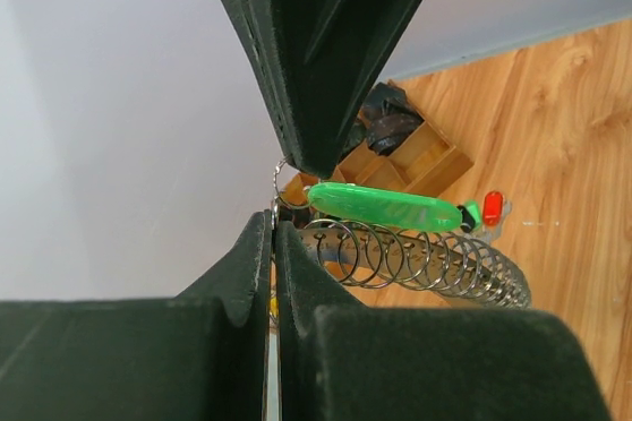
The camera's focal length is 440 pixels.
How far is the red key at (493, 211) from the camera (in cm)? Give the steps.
Physical span ≈ 4.7 cm
Opposite edges: (493, 191), (493, 226)
Span in pixels = 226 - 191 = 35 px
Depth = focal length · physical span / span in pixels = 440 · 4.7 / 35 = 59.1 cm
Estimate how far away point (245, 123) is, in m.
0.94
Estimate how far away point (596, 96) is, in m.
0.54
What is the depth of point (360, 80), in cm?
14.9
